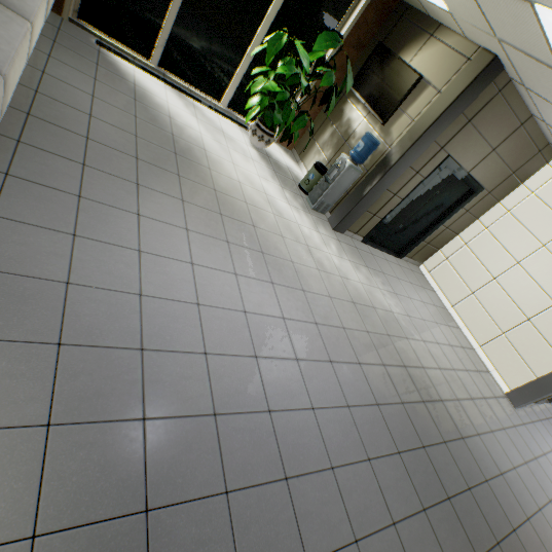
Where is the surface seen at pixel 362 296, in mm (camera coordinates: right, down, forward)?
(1349, 324, 5054)

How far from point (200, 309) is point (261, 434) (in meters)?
1.17

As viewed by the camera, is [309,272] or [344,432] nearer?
[344,432]

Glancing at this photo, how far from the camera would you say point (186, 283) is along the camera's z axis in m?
3.07

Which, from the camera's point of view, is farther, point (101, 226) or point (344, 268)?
point (344, 268)

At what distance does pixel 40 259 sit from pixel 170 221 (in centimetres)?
133

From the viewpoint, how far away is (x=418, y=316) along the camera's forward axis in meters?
5.91

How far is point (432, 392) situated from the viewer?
14.5 ft

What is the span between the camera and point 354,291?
500 cm

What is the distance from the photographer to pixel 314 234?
5468 mm

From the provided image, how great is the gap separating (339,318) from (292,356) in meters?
1.22

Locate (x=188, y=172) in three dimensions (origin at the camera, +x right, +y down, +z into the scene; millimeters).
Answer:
(-1132, -1350, 4387)

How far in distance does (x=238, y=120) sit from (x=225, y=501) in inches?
264

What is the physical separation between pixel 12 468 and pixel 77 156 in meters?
2.79

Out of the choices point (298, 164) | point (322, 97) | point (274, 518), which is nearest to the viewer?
point (274, 518)

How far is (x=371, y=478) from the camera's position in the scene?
9.29ft

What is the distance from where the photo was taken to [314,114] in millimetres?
7231

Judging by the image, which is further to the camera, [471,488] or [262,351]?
[471,488]

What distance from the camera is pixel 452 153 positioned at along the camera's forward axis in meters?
5.47

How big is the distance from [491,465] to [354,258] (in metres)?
3.56

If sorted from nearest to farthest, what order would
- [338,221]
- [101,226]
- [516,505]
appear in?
[101,226] < [516,505] < [338,221]

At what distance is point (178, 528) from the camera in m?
1.81

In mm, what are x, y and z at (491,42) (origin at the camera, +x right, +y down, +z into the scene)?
(2707, -2913, 4123)
